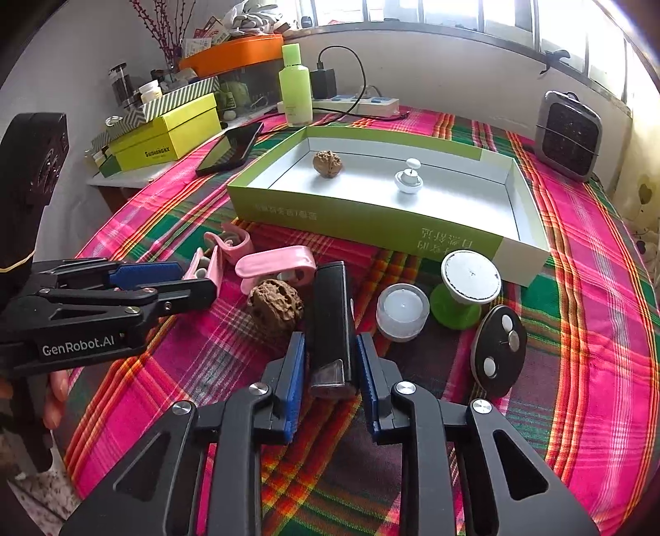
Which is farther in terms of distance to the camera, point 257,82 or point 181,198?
point 257,82

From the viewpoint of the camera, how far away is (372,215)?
0.151 metres

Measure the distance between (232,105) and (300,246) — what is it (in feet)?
1.926

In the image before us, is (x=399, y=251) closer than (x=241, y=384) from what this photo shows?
No

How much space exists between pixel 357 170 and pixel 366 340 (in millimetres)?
195

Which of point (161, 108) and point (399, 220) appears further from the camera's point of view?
point (161, 108)

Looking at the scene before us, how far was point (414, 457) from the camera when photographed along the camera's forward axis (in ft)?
0.160

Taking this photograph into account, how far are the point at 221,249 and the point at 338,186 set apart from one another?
0.124m

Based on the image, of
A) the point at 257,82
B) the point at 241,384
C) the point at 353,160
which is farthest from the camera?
the point at 257,82

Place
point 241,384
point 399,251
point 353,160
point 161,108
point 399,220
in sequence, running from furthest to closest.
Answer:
point 161,108, point 353,160, point 399,251, point 399,220, point 241,384

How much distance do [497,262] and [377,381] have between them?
11.3cm

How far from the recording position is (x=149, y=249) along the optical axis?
0.210 metres

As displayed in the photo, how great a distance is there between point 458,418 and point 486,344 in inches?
1.97

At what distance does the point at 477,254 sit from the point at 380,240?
65 mm

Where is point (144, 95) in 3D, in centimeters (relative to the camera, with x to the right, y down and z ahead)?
(-34.8, -34.5, 29.3)

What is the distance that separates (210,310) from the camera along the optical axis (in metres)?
0.154

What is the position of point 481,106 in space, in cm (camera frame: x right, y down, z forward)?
(35.6, -39.3, 40.9)

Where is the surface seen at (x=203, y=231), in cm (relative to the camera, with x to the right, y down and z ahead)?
(-11.3, -4.1, 21.1)

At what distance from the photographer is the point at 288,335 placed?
0.130m

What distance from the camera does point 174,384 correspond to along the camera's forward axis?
122 millimetres

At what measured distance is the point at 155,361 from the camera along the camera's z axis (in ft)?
0.433

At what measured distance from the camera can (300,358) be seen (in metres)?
0.097

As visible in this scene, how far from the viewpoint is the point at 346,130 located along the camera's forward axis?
251mm
